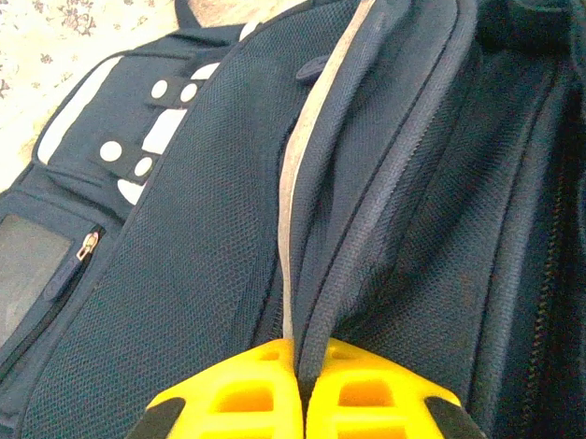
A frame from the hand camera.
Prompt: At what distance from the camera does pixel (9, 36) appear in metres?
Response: Pixel (9, 36) appears at a camera distance of 0.369 metres.

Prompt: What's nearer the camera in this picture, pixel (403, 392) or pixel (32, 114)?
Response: When pixel (403, 392) and pixel (32, 114) are compared by distance to the camera, the closer is pixel (403, 392).

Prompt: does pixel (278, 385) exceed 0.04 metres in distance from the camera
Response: Yes.

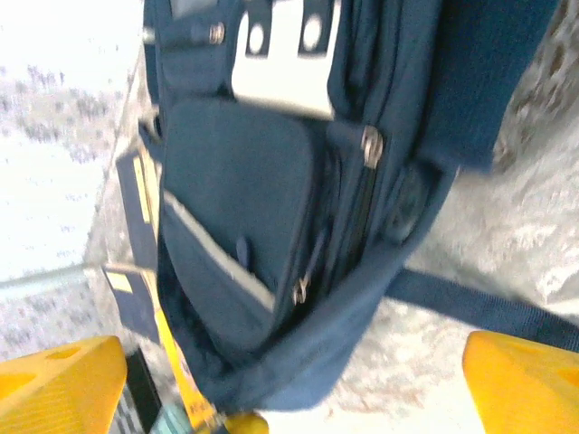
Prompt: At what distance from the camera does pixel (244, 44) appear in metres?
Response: Pixel (244, 44) appears at a camera distance of 0.236 metres.

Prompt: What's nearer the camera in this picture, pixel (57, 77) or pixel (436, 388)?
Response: When pixel (57, 77) and pixel (436, 388) are compared by distance to the camera, the closer is pixel (436, 388).

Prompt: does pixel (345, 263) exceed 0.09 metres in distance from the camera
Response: Yes.

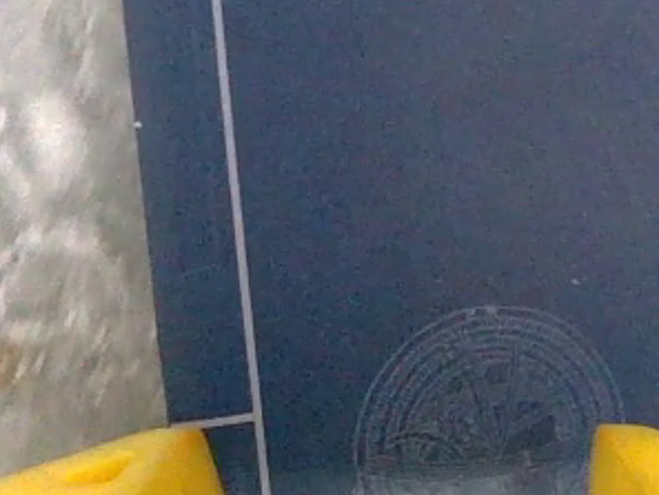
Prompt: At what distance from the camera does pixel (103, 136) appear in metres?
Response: Pixel (103, 136) appears at a camera distance of 0.097 metres.

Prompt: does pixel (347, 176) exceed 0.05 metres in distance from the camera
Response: Yes.

